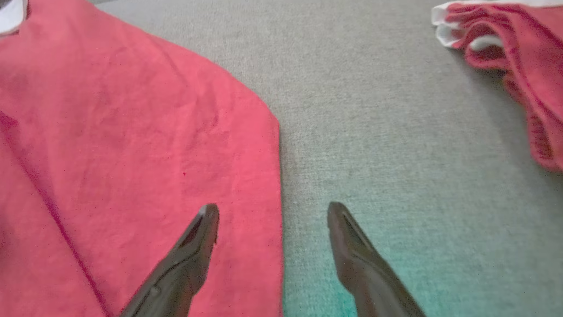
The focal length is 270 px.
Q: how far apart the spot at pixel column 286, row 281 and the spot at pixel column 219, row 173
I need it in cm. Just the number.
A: 5.7
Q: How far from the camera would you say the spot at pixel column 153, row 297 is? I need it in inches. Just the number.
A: 2.6
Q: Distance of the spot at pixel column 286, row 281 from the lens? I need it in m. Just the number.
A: 0.111
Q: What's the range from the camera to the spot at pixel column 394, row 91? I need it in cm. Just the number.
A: 16.4
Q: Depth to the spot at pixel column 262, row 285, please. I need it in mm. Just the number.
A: 103
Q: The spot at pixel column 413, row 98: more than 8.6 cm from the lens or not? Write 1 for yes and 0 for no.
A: 1
